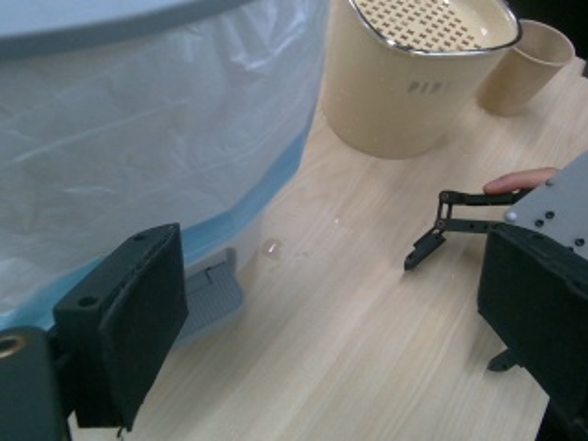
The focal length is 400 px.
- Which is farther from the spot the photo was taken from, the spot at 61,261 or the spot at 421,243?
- That's the spot at 421,243.
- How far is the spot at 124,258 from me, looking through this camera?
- The spot at 124,258 sits about 8.0 centimetres away.
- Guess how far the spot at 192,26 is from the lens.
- 10.4 centimetres or so.
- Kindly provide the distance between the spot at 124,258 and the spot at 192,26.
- approx 6.4 centimetres
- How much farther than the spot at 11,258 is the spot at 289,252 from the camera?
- Roughly 21.0 centimetres farther from the camera.
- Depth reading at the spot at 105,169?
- That's 12.3 centimetres.
